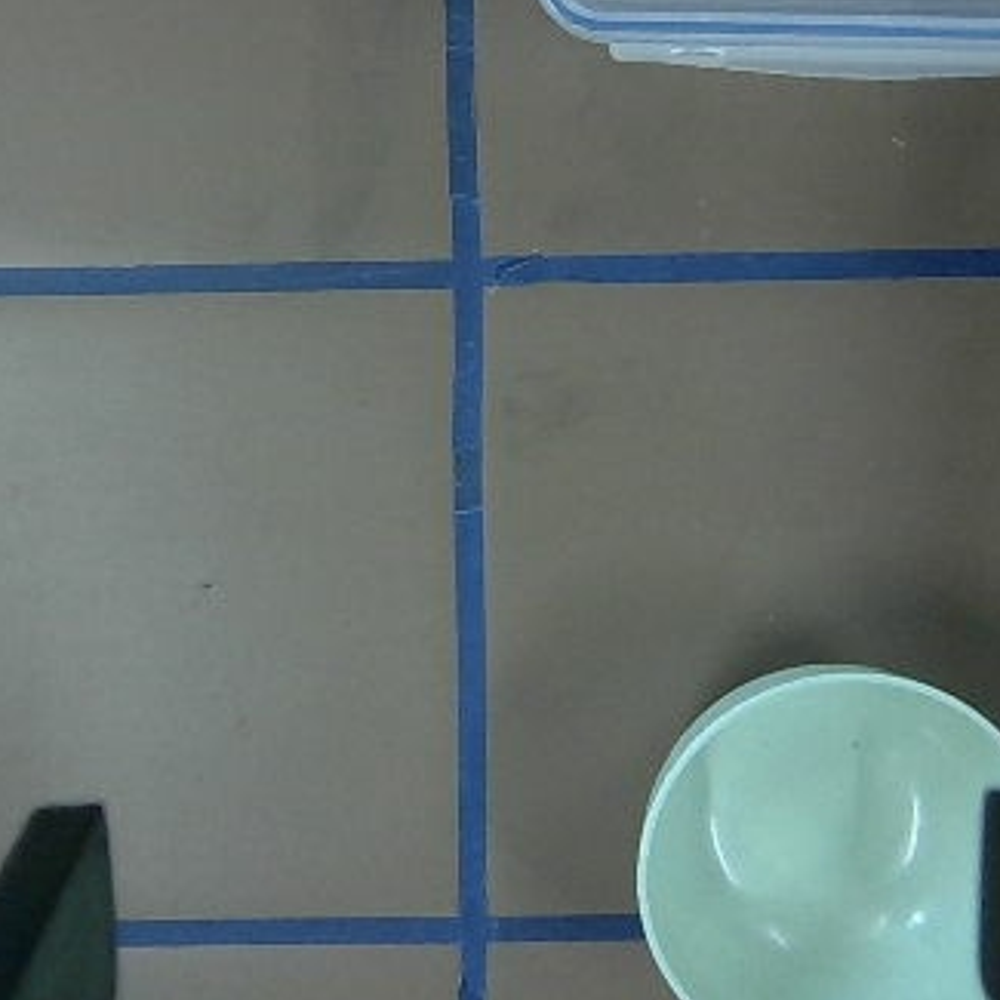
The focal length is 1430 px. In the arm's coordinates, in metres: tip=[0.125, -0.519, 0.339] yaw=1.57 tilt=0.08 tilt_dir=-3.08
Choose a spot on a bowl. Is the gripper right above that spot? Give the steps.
Bowl: at (816, 807)
Where the gripper would land: (474, 448)
Error right in the image ≈ 0.117 m
Error up in the image ≈ -0.129 m
Image right, in the arm's axes = (cos(yaw), sin(yaw)) = (cos(1.57), sin(1.57)) = (0.001, 1.000)
Image up, in the arm's axes = (-sin(yaw), cos(yaw)) = (-1.000, 0.001)
Move = error right × image right + error up × image up = 0.117 × (0.001, 1.000) + (-0.129) × (-1.000, 0.001) = (0.129, 0.117) m
New position = tip + move = (0.125, -0.519) + (0.129, 0.117) = (0.254, -0.402) m
Distance to move = √(0.129² + 0.117²) = 0.174 m
Lined up (within 0.02 m)? 0.174 ≥ 0.02, so no
